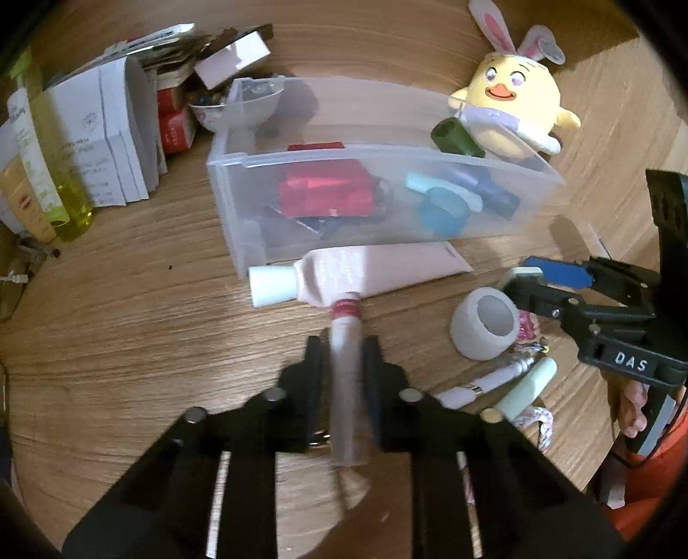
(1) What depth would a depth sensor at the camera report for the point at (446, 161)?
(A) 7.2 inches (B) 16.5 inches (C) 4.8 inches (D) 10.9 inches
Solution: C
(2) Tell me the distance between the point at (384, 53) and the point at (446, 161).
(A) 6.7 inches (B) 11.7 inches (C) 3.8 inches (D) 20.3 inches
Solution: B
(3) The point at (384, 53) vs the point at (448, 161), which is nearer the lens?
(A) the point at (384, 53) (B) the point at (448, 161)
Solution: B
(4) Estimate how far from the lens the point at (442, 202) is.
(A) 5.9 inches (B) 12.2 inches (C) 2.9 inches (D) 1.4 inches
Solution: A
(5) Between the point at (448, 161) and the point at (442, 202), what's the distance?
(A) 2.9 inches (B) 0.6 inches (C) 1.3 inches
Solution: C
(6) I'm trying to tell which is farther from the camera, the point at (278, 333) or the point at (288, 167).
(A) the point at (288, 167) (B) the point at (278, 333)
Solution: B
